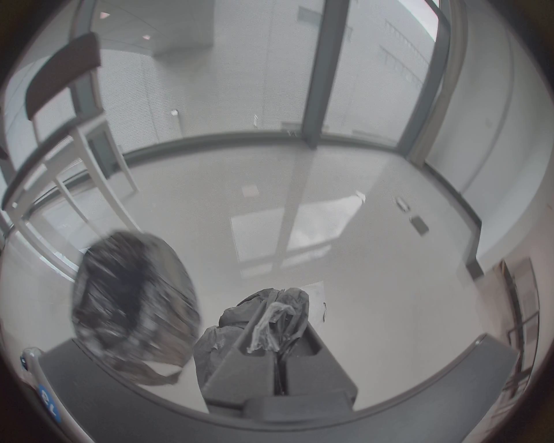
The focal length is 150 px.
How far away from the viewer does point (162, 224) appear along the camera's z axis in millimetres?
480

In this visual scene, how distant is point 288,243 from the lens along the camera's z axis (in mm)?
498

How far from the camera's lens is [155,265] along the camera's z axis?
16.5 cm

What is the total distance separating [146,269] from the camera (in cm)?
15.9

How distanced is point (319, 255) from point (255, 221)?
0.258m

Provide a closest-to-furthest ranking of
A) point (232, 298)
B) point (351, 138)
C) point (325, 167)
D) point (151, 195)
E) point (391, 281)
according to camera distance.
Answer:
1. point (232, 298)
2. point (391, 281)
3. point (151, 195)
4. point (325, 167)
5. point (351, 138)

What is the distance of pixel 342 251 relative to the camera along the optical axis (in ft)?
1.642

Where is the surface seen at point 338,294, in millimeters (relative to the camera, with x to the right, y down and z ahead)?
(185, 217, 402)

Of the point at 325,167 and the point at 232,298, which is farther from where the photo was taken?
the point at 325,167

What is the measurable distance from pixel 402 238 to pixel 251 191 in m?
0.740

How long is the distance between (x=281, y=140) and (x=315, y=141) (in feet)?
0.828

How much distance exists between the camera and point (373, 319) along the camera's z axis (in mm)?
352

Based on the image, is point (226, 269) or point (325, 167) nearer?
point (226, 269)

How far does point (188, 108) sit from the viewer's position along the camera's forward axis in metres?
0.705

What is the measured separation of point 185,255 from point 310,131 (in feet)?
3.565

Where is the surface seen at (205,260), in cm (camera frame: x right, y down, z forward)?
(-21.8, 11.9, 42.6)

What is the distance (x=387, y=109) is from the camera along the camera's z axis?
1.067 metres

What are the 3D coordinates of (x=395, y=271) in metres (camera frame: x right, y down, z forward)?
(0.456, 0.189, 0.461)

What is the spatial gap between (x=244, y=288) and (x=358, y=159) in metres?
1.193

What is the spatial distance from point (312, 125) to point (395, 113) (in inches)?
45.34

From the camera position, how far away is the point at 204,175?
0.684 metres

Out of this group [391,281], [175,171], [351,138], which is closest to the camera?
[391,281]

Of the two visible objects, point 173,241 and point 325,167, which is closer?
point 173,241
